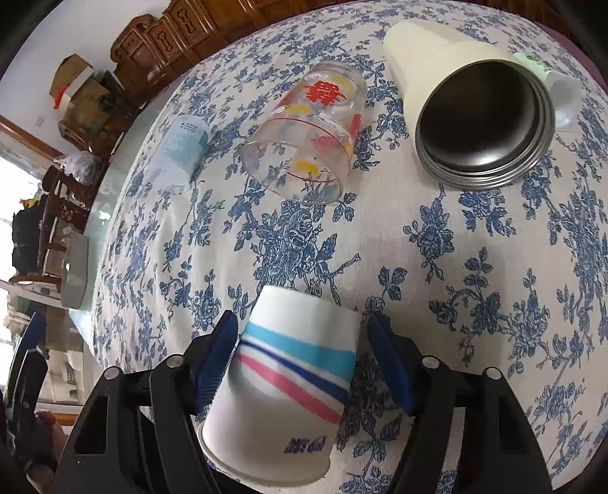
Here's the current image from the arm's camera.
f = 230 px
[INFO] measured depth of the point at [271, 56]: 28.2cm.
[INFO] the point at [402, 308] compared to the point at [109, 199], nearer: The point at [402, 308].
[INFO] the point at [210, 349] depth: 8.0cm.
